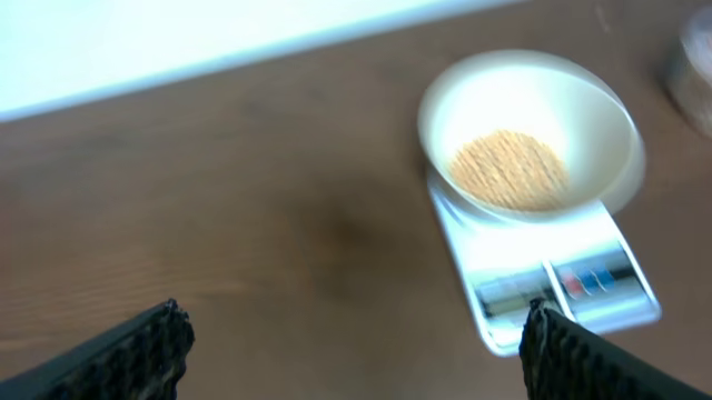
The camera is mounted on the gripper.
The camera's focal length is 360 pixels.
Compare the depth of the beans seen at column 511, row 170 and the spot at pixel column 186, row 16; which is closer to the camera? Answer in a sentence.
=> The closer one is the beans seen at column 511, row 170.
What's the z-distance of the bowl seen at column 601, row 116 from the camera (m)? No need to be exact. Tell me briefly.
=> Depth: 0.31 m.
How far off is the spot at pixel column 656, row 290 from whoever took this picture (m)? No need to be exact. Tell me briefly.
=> Around 0.32 m.
